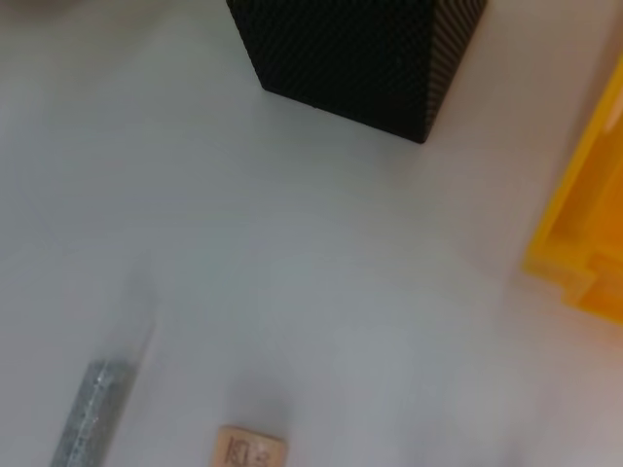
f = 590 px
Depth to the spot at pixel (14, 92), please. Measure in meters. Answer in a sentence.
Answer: It's 0.255 meters away.
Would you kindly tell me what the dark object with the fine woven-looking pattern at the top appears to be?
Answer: A mesh container, possibly a pen holder
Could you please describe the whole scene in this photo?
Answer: The photo looks down on a pale, plain surface with a few objects around its edges. A black mesh container is at the top, part of a yellow-orange plastic item is at the right, and a grey sparkly stick and a small tan block with dark markings are near the bottom. The middle of the surface is empty.
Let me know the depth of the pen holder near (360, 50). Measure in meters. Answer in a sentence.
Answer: That's 0.182 meters.
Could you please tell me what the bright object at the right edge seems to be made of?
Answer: It seems to be made of plastic.
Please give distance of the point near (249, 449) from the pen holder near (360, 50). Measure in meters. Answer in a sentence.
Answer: I'd say 0.129 meters.
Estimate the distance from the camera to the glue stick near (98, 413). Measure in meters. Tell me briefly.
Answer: 0.196 meters.
